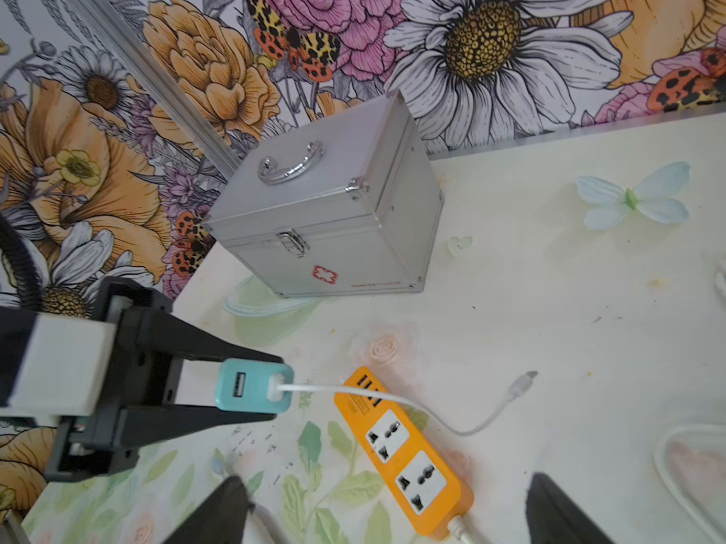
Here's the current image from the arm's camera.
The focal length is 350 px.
1. In a copy of this image mirrored left-to-right, is the orange power strip to the left or right of the teal adapter?
left
2. In the camera's view, should the gripper head right or left to get from the orange power strip to the teal adapter?
left
